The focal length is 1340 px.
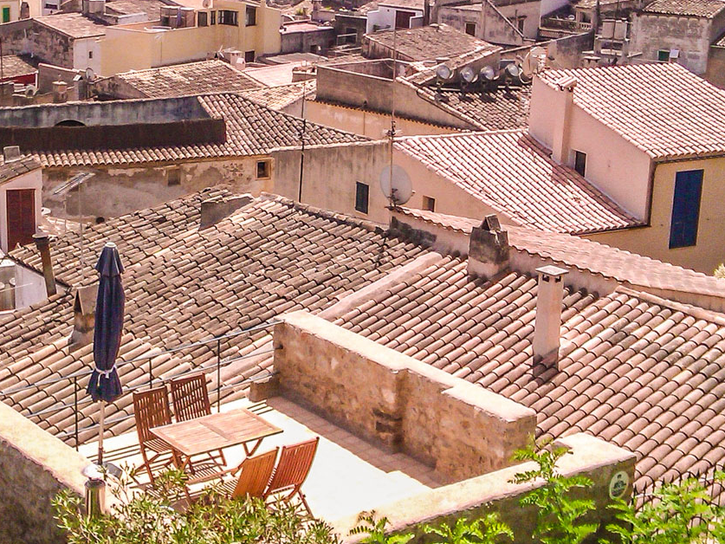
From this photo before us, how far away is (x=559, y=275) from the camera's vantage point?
35.4 ft

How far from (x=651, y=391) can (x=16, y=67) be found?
124ft

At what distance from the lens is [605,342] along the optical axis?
37.8 ft

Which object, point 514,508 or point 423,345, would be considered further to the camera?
point 423,345

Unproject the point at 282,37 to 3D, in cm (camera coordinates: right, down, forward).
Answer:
(-329, -971, 5526)

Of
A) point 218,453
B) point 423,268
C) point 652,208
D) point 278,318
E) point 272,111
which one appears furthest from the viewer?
point 272,111

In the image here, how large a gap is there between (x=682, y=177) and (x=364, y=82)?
36.7ft

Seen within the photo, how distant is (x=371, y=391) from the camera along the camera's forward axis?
9110mm

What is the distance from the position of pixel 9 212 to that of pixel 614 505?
1567 centimetres

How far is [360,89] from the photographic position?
96.9 ft

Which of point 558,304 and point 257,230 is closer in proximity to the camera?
point 558,304

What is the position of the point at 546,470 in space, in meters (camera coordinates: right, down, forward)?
(0.87, 0.95, 6.58)

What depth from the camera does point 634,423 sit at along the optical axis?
1048 cm

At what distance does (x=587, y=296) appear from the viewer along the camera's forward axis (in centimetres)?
1232

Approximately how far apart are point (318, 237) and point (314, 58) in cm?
3952

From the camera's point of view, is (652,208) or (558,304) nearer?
(558,304)

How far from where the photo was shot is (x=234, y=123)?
2632 centimetres

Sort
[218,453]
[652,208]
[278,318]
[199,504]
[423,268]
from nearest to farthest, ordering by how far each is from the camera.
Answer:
[199,504] → [218,453] → [278,318] → [423,268] → [652,208]

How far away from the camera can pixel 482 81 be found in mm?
30034

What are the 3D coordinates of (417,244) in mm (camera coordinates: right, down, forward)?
(564, -283, 13900)

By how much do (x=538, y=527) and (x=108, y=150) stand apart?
751 inches

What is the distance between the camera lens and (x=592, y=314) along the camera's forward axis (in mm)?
11974

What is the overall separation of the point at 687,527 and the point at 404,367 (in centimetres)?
272
